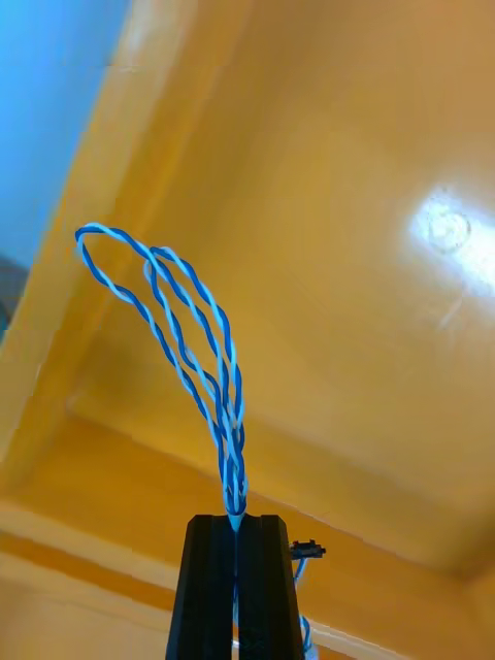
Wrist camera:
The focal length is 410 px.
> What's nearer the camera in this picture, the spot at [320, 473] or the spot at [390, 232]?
spot at [390, 232]
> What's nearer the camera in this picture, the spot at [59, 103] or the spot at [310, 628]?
spot at [59, 103]
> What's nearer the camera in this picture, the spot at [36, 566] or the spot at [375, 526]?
spot at [36, 566]
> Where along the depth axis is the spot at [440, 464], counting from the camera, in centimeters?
24.5
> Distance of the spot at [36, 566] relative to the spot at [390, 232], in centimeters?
22.8
